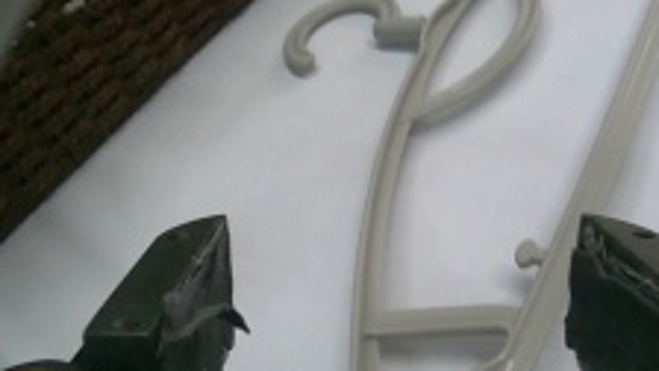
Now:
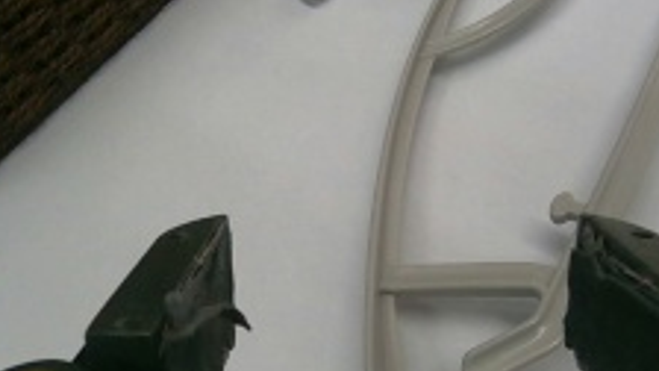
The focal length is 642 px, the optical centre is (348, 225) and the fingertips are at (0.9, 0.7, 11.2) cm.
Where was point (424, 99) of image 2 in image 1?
[403, 159]
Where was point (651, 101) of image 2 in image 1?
[604, 154]
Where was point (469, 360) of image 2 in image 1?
out of view
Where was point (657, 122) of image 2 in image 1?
[610, 172]
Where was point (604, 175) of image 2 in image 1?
[563, 221]
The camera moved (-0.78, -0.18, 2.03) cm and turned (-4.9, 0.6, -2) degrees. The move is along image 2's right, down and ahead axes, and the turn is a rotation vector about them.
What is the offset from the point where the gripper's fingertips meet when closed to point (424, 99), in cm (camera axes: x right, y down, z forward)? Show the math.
Match in image 1: (403, 159)
Lens distortion: small
Corrected for the turn = (403, 159) rotated by (4.9, -0.6, 2) degrees = (400, 105)
Parallax in x = 400 − 424 = -24 px
Pixels from centre = 400 − 348 = 52 px
Depth = (focal length × move right − pixels from centre × move ahead) ÷ parallax = (642 × (-0.78) − 52 × 2.03) ÷ (-24) = (-500.76 − 105.56) ÷ (-24) = -606.32 ÷ (-24) = 25.3 cm
Right of the camera = (x − centre x) × depth ÷ focal length = (424 − 348) × 25.3 ÷ 642 = 3.0 cm
Down from the camera = (y − centre y) × depth ÷ focal length = (99 − 225) × 25.3 ÷ 642 = -5.0 cm
From the fingertips = (right, down, depth) − fingertips = (3.0, -5.0, 25.3) − (0.9, 0.7, 11.2) = (2.1, -5.7, 14.1) cm
Would closing now pinch that exact spot? no
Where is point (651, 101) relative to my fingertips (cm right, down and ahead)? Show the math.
Match in image 1: (604, 154)
Lens distortion: small
Corrected for the turn = (604, 154) rotated by (4.9, -0.6, 2) degrees = (603, 107)
Parallax in x = 603 − 651 = -48 px
Pixels from centre = 603 − 348 = 255 px
Depth = (focal length × move right − pixels from centre × move ahead) ÷ parallax = (642 × (-0.78) − 255 × 2.03) ÷ (-48) = (-500.76 − 517.65) ÷ (-48) = -1018.41 ÷ (-48) = 21.2 cm
Right of the camera = (x − centre x) × depth ÷ focal length = (651 − 348) × 21.2 ÷ 642 = 10.0 cm
Down from the camera = (y − centre y) × depth ÷ focal length = (101 − 225) × 21.2 ÷ 642 = -4.1 cm
From the fingertips = (right, down, depth) − fingertips = (10.0, -4.1, 21.2) − (0.9, 0.7, 11.2) = (9.1, -4.8, 10.0) cm
Would closing now pinch that exact spot? no
